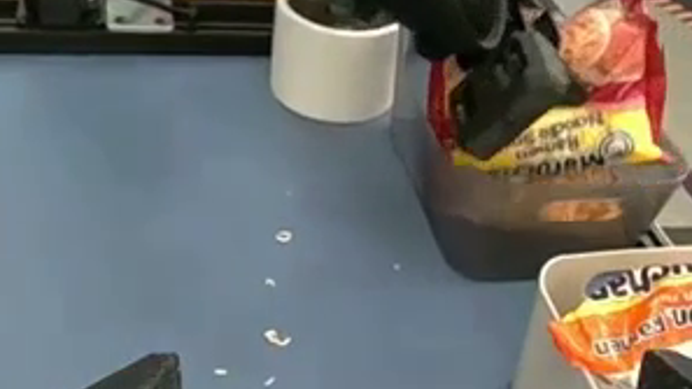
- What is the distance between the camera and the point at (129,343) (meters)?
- About 0.391 m from the camera.
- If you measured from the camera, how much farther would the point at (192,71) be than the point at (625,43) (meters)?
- My estimate is 0.193 m.
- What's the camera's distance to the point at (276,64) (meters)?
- Looks like 0.584 m.
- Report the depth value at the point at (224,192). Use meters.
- Roughly 0.498 m from the viewpoint.
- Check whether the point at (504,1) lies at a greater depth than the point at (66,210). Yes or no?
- No
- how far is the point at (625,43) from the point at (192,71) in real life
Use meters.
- I'd say 0.332 m.
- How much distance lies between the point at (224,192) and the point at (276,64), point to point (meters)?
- It's about 0.132 m.
